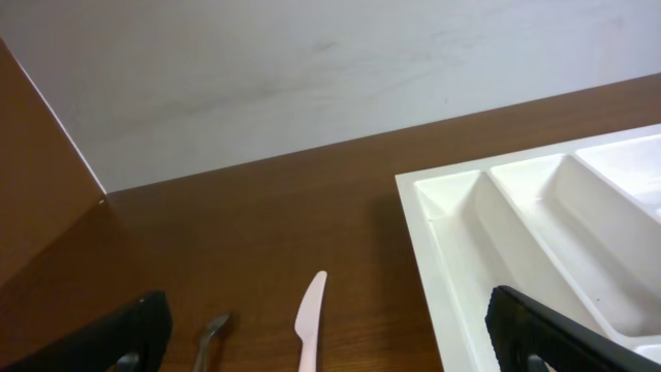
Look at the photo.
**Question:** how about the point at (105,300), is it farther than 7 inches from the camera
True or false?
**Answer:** true

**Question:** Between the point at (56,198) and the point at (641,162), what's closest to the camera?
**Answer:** Between the point at (56,198) and the point at (641,162), the one that comes first in depth is the point at (641,162).

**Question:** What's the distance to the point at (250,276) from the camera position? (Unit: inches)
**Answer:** The range from the camera to the point at (250,276) is 14.4 inches.

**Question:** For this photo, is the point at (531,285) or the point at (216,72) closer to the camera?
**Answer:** Measured from the camera, the closer of the point at (531,285) and the point at (216,72) is the point at (531,285).

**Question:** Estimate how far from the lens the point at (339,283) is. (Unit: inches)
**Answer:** From where the picture was taken, the point at (339,283) is about 12.9 inches away.

